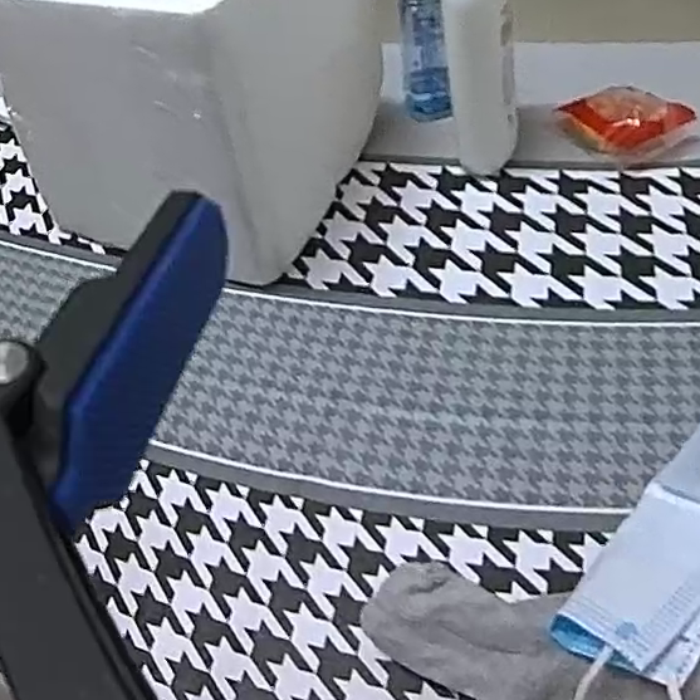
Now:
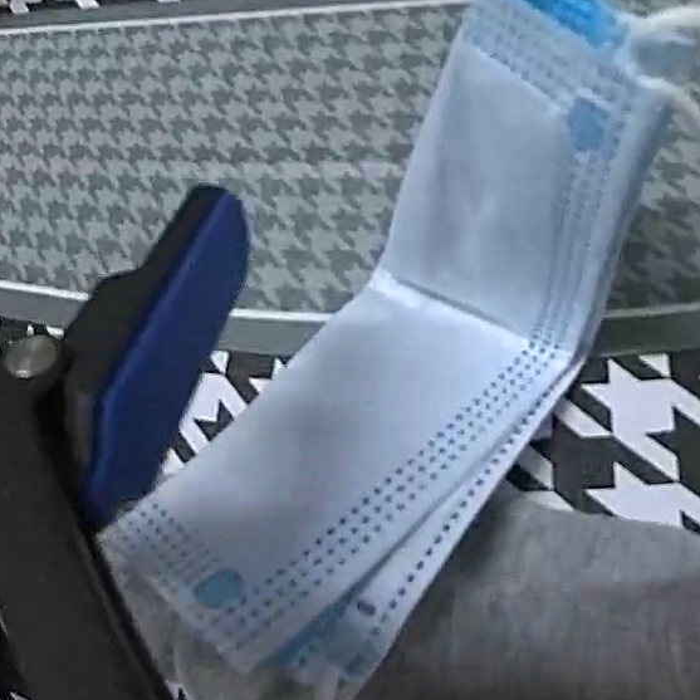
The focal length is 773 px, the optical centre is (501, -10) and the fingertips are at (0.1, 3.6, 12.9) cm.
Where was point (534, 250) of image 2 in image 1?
out of view
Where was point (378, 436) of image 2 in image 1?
[677, 565]
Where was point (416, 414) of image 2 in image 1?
[690, 554]
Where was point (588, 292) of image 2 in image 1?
out of view
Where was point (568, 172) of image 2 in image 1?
out of view
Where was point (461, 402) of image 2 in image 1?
out of view
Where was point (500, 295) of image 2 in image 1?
out of view
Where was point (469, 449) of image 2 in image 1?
out of view
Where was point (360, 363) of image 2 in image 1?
[655, 531]
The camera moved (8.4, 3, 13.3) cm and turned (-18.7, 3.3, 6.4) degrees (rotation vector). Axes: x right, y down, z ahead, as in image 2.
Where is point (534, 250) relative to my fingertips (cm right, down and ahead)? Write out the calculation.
Match in image 1: out of view, so can't triangulate
Estimated depth ≈ 12.8 cm
Right of the camera ≈ 0.6 cm
Down from the camera ≈ 4.5 cm
From the fingertips = (right, down, depth) − fingertips = (0.6, 4.5, 12.8) − (0.1, 3.6, 12.9) = (0.5, 0.9, -0.1) cm
If I closed now, would that point be between the fingertips? yes
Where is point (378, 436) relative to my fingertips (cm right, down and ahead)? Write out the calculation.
Match in image 1: (677, 565)
Lens distortion: too large to triangulate
Estimated depth ≈ 11.9 cm
Right of the camera ≈ -2.2 cm
Down from the camera ≈ 7.9 cm
From the fingertips = (right, down, depth) − fingertips = (-2.2, 7.9, 11.9) − (0.1, 3.6, 12.9) = (-2.3, 4.3, -1.0) cm
If I closed now, would that point be between the fingertips? no
